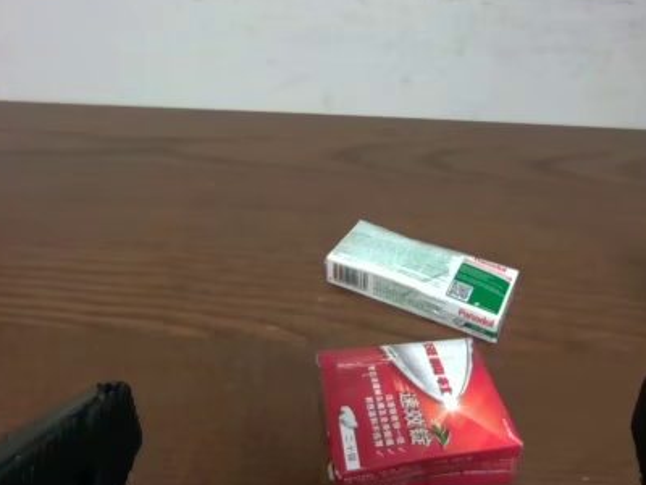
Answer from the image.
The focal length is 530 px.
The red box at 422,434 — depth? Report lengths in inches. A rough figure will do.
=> I'd say 9 in.
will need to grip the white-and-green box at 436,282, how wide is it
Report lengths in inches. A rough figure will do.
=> Just about 2 in.
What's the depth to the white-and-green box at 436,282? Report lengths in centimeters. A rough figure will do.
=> Close to 33 cm.
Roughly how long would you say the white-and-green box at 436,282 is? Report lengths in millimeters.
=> Probably 117 mm.
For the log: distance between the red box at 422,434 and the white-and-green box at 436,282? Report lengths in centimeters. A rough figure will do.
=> 11 cm or so.
